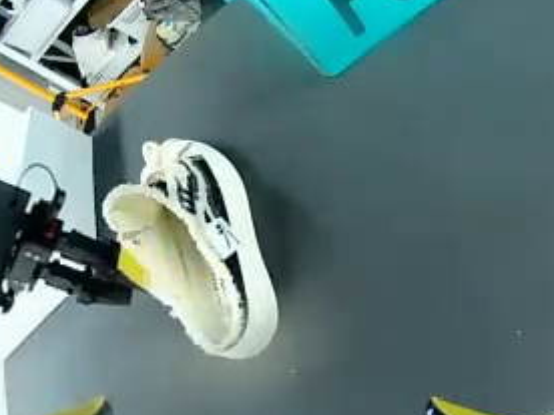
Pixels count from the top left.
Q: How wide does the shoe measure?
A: Something like 122 mm.
